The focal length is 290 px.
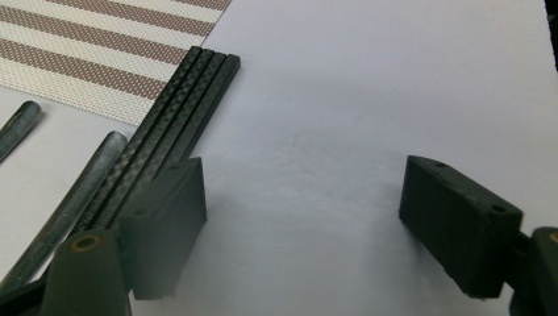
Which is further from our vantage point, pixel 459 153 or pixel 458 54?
pixel 458 54

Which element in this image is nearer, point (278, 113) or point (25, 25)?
point (278, 113)

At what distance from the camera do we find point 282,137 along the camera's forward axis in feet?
0.394

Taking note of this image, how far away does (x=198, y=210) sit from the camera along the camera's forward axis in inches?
3.43

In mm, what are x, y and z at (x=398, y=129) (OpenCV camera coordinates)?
(51, -12, 122)

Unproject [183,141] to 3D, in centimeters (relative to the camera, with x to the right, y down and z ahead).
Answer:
(-3.8, -0.6, 11.3)

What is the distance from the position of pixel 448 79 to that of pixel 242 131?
101mm

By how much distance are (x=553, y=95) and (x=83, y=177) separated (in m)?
0.206

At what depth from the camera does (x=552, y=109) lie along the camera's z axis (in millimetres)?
128

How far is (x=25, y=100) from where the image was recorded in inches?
5.09

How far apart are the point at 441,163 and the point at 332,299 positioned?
54mm

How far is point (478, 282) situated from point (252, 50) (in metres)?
0.129

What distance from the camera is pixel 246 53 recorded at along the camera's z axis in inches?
5.65

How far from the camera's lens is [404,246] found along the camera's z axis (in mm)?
99

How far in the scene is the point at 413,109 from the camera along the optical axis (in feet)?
0.418

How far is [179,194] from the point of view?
73 mm

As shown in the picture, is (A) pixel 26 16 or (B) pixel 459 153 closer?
(B) pixel 459 153
